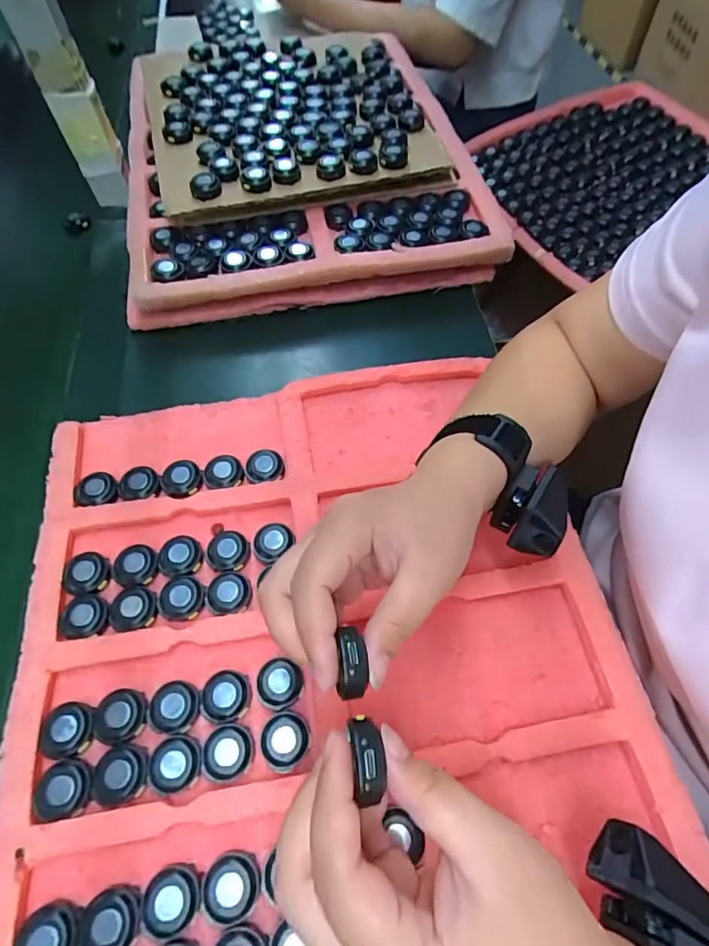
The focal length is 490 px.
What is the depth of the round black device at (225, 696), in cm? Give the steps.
Endpoints: (225, 670), (225, 722)
Actual span ≈ 3.2 cm
Apparent span = 722 - 670 = 52 px
Distance = focal length * actual span / apparent span = 490 * 3.2 / 52 = 30.2 cm
